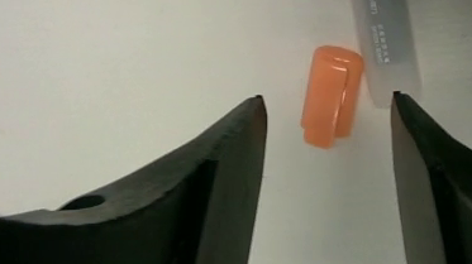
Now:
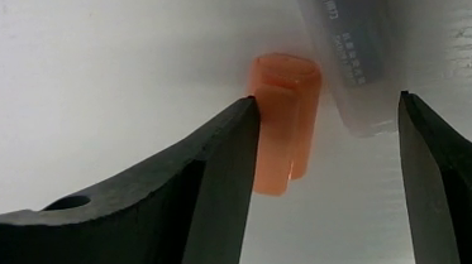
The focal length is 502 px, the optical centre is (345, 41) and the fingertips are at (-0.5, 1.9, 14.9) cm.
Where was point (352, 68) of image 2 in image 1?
[381, 50]
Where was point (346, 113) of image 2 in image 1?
[372, 85]
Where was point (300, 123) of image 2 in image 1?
[345, 94]
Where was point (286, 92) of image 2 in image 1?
[335, 65]
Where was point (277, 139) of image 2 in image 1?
[326, 105]
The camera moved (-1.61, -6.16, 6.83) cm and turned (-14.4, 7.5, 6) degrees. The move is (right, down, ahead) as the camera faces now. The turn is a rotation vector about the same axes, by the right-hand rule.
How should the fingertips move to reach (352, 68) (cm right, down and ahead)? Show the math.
Same point in image 1: (381, 50)
Lens distortion: small
Corrected for the turn = (381, 50) rotated by (14.4, -7.5, -6) degrees = (309, -79)
Disparity in y = -79 - 68 = -147 px
Pixels from centre = -79 - 41 = -120 px
Depth = (focal length * move down - pixels from centre * move ahead) / disparity = (502 * (-6.16) - (-120) * 6.83) / (-147) = (-3092.32 - (-819.6)) / (-147) = -2272.72 / (-147) = 15.5 cm
Right of the camera = (x - centre x) * depth / focal length = (352 - 345) * 15.5 / 502 = 0.2 cm
Down from the camera = (y - centre y) * depth / focal length = (68 - 41) * 15.5 / 502 = 0.8 cm
Offset = (right, down, depth) - fingertips = (0.2, 0.8, 15.5) - (-0.5, 1.9, 14.9) = (0.7, -1.1, 0.6) cm
Between the fingers? maybe
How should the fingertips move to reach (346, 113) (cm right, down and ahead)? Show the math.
Same point in image 1: (372, 85)
Lens distortion: small
Corrected for the turn = (372, 85) rotated by (14.4, -7.5, -6) degrees = (304, -42)
Disparity in y = -42 - 113 = -155 px
Pixels from centre = -42 - 41 = -83 px
Depth = (focal length * move down - pixels from centre * move ahead) / disparity = (502 * (-6.16) - (-83) * 6.83) / (-155) = (-3092.32 - (-566.89)) / (-155) = -2525.43 / (-155) = 16.3 cm
Right of the camera = (x - centre x) * depth / focal length = (346 - 345) * 16.3 / 502 = 0.0 cm
Down from the camera = (y - centre y) * depth / focal length = (113 - 41) * 16.3 / 502 = 2.3 cm
Offset = (right, down, depth) - fingertips = (0.0, 2.3, 16.3) - (-0.5, 1.9, 14.9) = (0.5, 0.4, 1.4) cm
Between the fingers? maybe
